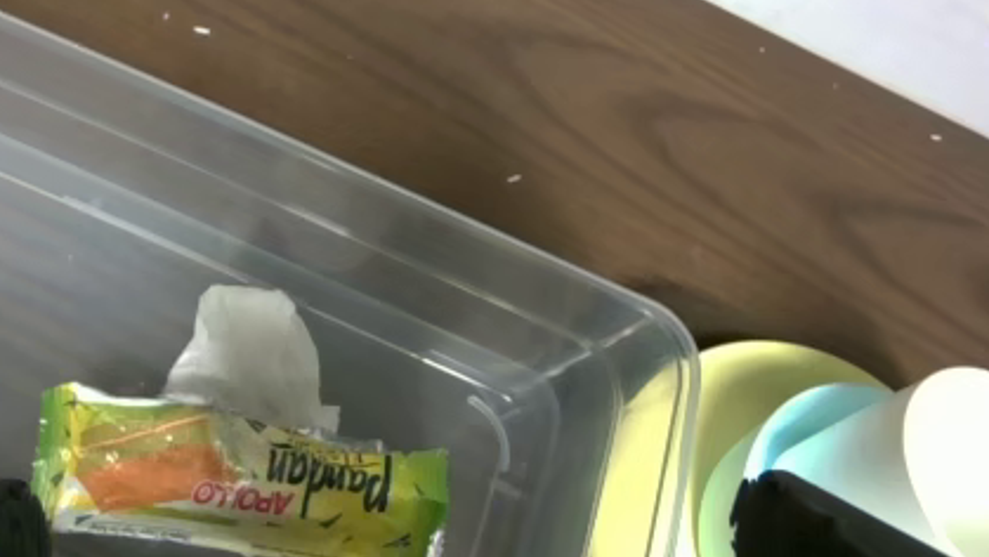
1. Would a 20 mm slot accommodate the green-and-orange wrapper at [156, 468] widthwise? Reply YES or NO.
NO
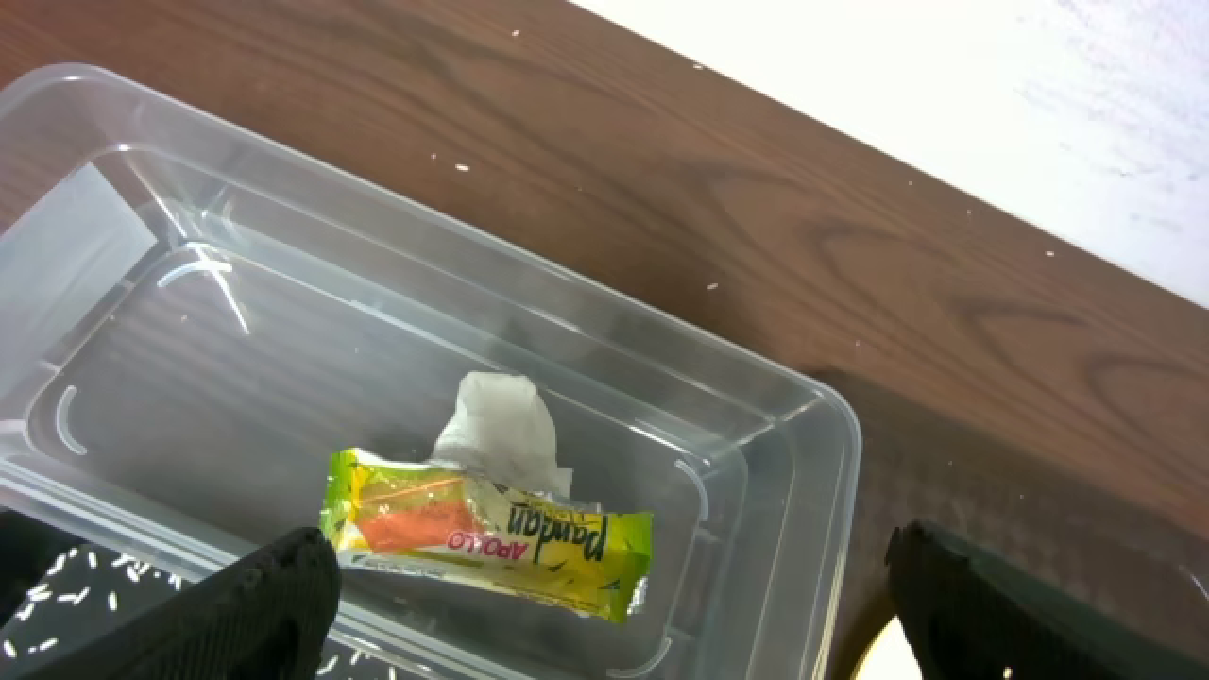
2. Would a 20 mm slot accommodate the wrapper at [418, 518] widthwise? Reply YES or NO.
NO
